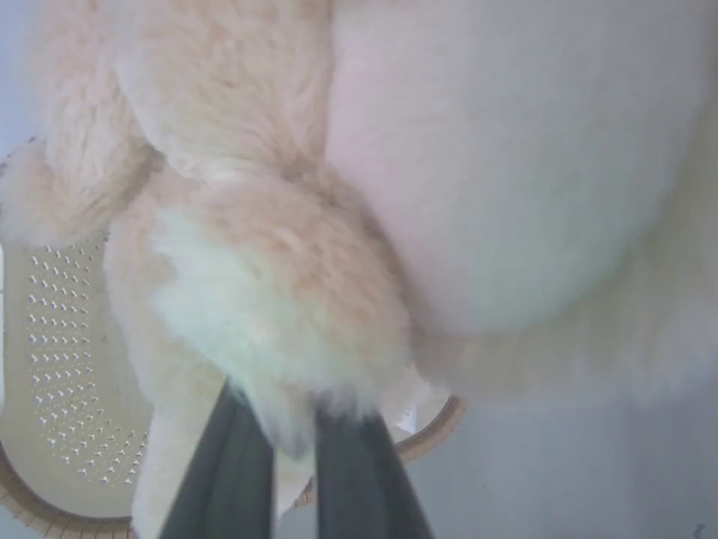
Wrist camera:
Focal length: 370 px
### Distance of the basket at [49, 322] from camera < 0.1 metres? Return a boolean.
false

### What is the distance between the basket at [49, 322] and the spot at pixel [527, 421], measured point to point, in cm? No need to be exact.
51 centimetres

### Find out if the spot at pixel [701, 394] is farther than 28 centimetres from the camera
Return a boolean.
true

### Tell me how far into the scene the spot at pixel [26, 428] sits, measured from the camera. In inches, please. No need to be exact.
7 inches

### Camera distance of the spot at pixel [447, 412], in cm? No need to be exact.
26 centimetres

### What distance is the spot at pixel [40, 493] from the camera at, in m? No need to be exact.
0.16 metres

